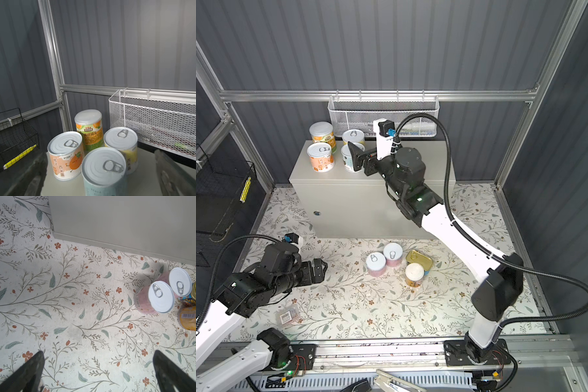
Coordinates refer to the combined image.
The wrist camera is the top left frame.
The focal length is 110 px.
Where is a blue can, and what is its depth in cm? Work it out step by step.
Pixel: (104, 171)
Edges: (81, 171), (126, 171)
Apparent size = 126 - 81 = 45 px
True size ≈ 7.0 cm
Distance from the camera = focal length × true size / apparent size = 110 × 7.0 / 45 = 17.1 cm
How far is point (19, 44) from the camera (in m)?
0.519
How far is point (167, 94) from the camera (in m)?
0.337
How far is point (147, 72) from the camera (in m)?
0.381
